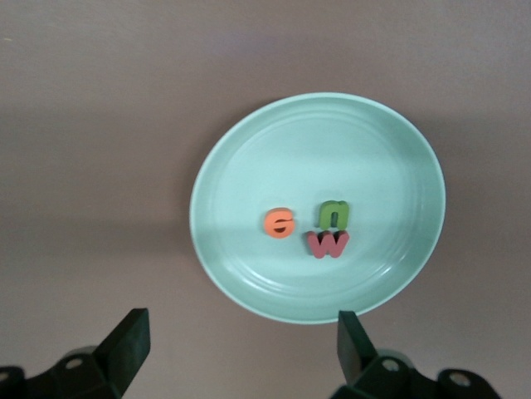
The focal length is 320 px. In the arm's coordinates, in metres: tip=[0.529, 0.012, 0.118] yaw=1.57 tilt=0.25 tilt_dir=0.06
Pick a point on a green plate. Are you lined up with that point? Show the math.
Green plate: at (318, 133)
Where the gripper would land: (251, 222)
Offset right in the image: about 0.053 m
Offset up in the image: about 0.074 m
Image right, in the arm's axes = (cos(yaw), sin(yaw)) = (cos(1.57), sin(1.57)) = (0.001, 1.000)
Image up, in the arm's axes = (-sin(yaw), cos(yaw)) = (-1.000, 0.001)
Move = offset right * image right + offset up * image up = 0.053 * (0.001, 1.000) + 0.074 * (-1.000, 0.001) = (-0.074, 0.053) m
Target = tip + move = (0.529, 0.012) + (-0.074, 0.053) = (0.455, 0.065) m
Length of the move = sqrt((-0.074)^2 + 0.053^2) = 0.091 m
Lined up (within 0.02 m)? 0.091 >= 0.02, so no
